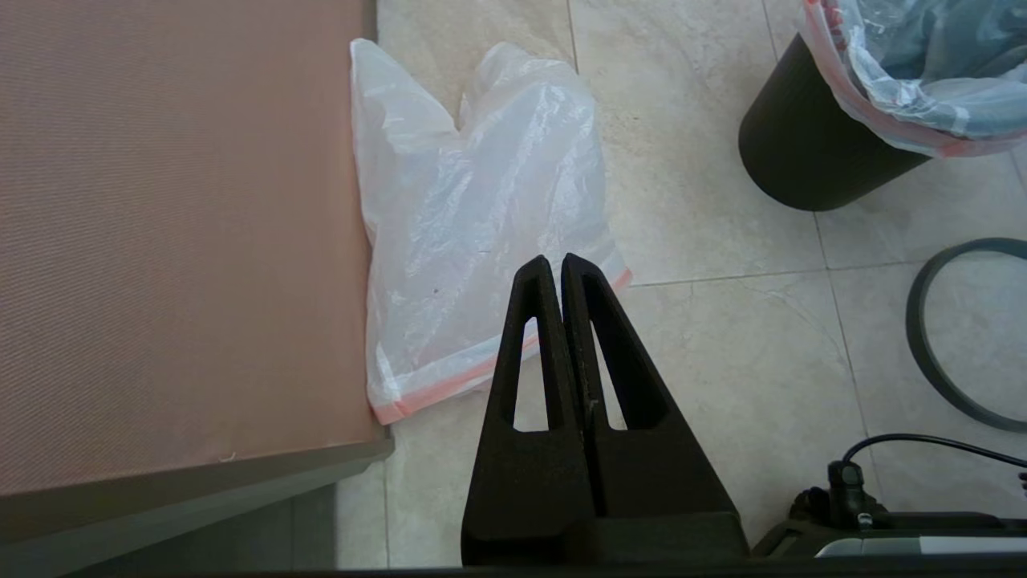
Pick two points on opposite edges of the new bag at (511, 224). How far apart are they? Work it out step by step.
True size ≈ 27.2 cm
Endpoints: (367, 232), (605, 219)
Size in pixels = √((605 − 367)² + (232 − 219)²) = 238 px
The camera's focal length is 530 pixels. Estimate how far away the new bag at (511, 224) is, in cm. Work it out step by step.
Depth = focal length × true size / size in pixels = 530 × 27.2 / 238 = 60.6 cm
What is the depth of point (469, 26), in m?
0.815
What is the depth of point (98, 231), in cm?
23.2
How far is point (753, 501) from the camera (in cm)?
64.7
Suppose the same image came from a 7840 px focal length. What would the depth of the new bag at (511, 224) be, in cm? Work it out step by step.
Depth = focal length × true size / size in pixels = 7840 × 27.2 / 238 = 896.0 cm
